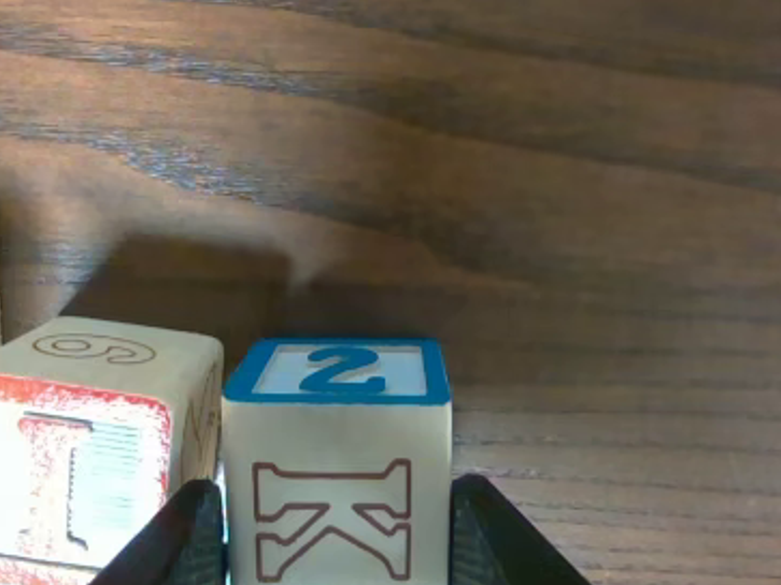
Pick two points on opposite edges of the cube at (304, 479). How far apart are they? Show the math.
Actual size ≈ 2.8 cm
Opposite edges: (226, 479), (448, 479)
Size in pixels = 448 - 226 = 222 px
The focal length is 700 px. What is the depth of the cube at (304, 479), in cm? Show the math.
Distance from the camera = focal length * actual size / size in pixels = 700 * 2.8 / 222 = 8.8 cm
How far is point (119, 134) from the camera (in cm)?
11.2
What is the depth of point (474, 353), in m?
0.114
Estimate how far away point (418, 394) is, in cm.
9.0
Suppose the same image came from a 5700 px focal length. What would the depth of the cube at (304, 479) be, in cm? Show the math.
Distance from the camera = focal length * actual size / size in pixels = 5700 * 2.8 / 222 = 71.9 cm
